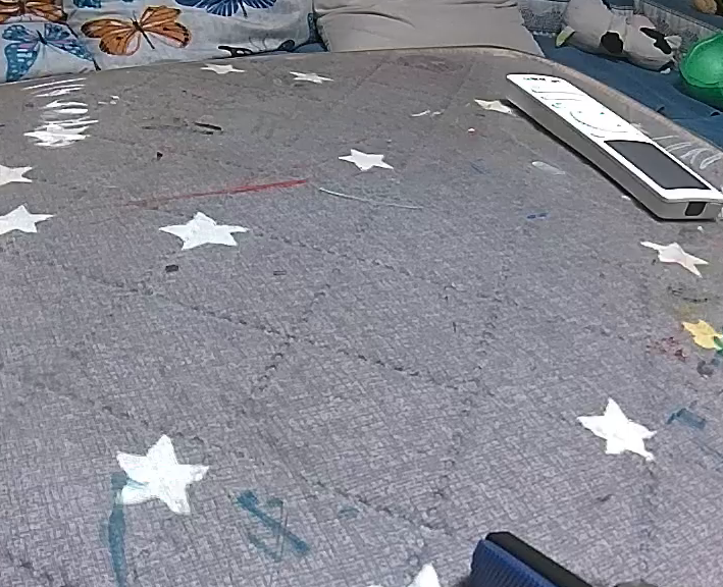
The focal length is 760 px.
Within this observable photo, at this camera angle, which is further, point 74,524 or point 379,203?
point 379,203

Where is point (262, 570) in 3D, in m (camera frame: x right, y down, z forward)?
(-0.020, 0.058, 0.150)

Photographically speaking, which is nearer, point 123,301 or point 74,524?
point 74,524

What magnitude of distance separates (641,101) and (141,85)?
1.50 metres

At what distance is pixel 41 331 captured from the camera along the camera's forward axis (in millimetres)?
209

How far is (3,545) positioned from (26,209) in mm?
164

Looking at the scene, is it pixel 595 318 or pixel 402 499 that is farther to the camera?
pixel 595 318

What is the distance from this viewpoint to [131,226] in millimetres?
268

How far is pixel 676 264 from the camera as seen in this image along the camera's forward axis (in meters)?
0.30

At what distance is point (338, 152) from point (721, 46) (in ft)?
5.94

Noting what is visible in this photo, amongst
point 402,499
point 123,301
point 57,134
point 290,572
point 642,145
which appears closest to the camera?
point 290,572

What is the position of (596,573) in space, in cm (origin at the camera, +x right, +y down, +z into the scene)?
(5.6, 6.2, 16.0)

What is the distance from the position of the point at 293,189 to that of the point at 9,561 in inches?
7.88

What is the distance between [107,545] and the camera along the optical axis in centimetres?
14.9

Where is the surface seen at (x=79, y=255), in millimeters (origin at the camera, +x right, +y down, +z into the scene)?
(-96, -14, 247)

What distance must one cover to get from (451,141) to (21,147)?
0.21 metres

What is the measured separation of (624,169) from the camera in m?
0.35

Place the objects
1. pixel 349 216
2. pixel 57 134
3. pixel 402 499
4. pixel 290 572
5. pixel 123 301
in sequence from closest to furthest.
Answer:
pixel 290 572, pixel 402 499, pixel 123 301, pixel 349 216, pixel 57 134

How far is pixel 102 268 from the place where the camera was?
24.2cm

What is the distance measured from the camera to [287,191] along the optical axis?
1.001 ft

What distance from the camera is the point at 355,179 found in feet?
1.05

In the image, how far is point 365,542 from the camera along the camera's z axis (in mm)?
161

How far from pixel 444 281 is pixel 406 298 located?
0.02 m
